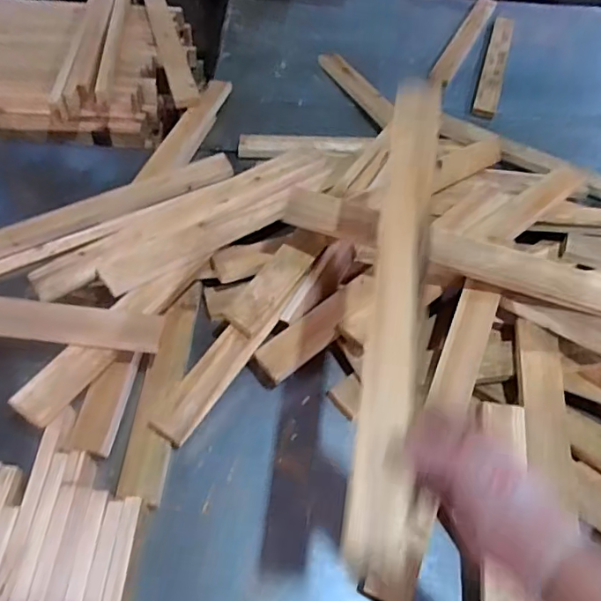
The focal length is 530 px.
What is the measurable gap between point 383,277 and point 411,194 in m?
0.104

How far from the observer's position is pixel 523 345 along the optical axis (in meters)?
0.709

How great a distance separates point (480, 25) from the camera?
1.541 meters

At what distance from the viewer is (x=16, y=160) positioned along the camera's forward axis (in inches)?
40.11

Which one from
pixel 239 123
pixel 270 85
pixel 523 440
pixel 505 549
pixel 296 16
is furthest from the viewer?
pixel 296 16

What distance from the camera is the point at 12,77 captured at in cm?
113.6

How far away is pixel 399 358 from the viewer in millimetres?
450

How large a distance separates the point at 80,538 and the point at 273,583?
0.213 metres

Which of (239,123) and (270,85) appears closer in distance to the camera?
(239,123)

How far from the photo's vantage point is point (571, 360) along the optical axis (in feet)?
2.314

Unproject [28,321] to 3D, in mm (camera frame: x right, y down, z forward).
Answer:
(-349, 27, 674)

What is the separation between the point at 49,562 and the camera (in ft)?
1.774

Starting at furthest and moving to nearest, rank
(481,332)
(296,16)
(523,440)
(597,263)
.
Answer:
(296,16), (597,263), (481,332), (523,440)

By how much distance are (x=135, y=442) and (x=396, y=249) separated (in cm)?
40.3

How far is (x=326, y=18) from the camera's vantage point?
1.525 meters

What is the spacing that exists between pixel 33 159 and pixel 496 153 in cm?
91.5

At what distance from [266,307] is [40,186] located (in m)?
0.563

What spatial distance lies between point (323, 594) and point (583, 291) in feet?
1.658

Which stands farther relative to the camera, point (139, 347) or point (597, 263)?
point (597, 263)

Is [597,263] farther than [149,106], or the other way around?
[149,106]

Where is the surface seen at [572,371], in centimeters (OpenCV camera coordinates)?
(36.3, 9.5, 70.2)

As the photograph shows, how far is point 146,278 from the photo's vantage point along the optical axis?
0.745 meters

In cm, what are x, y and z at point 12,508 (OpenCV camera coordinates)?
(-31.1, 22.5, 56.8)
